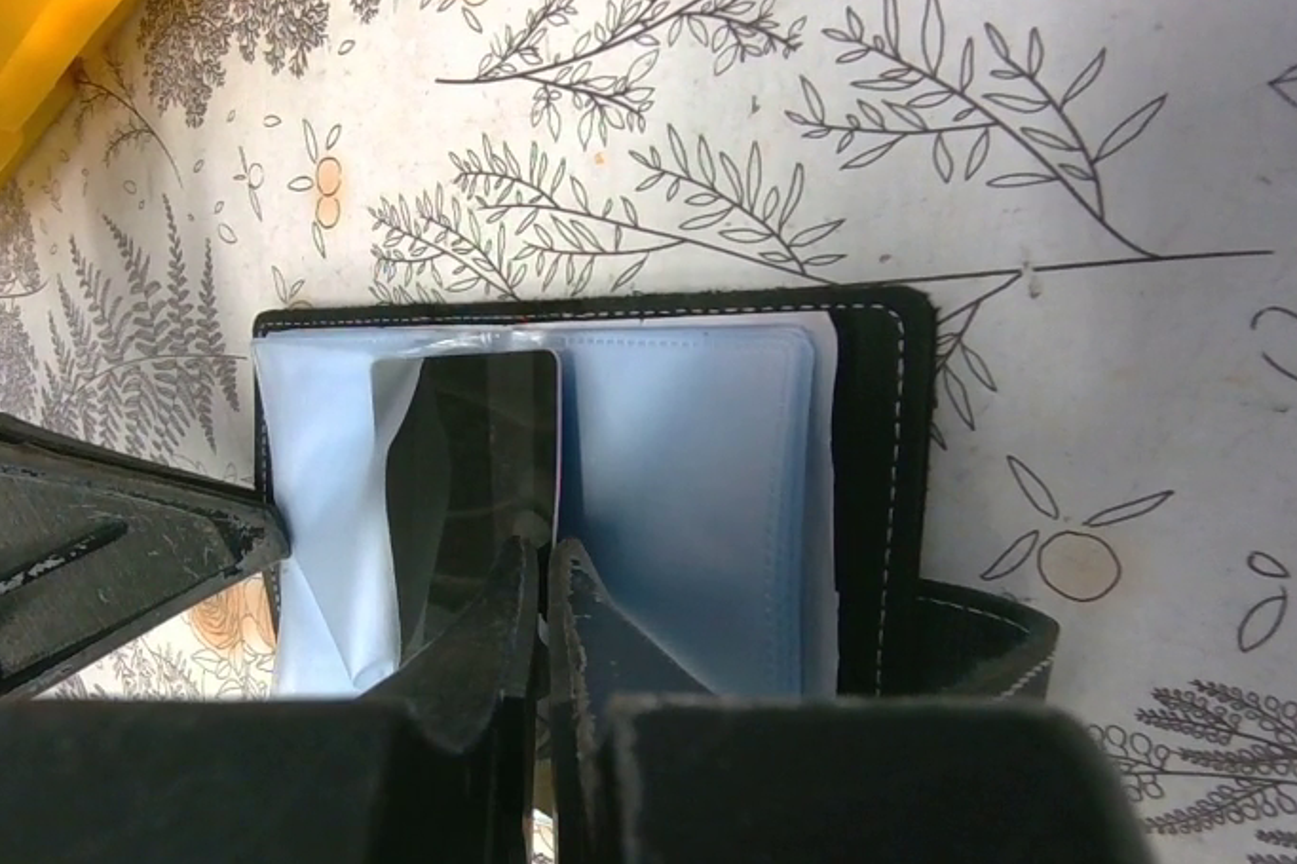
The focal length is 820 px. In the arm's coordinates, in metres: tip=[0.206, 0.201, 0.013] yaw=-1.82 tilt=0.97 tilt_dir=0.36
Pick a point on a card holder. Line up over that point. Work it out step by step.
Card holder: at (937, 637)
Spot straight below the gripper: (584, 544)
Gap right in the image ≈ 0.065 m
Gap up in the image ≈ -0.003 m
Image right, in the arm's axes = (cos(yaw), sin(yaw)) = (cos(-1.82), sin(-1.82)) = (-0.247, -0.969)
Image up, in the arm's axes = (-sin(yaw), cos(yaw)) = (0.969, -0.247)
Move = gap right × image right + gap up × image up = 0.065 × (-0.247, -0.969) + (-0.003) × (0.969, -0.247) = (-0.019, -0.062) m
Target = tip + move = (0.206, 0.201) + (-0.019, -0.062) = (0.187, 0.139) m
Distance to move = √((-0.019)² + (-0.062)²) = 0.065 m
Lined up to begin with (within 0.02 m)? 0.065 ≥ 0.02, so no
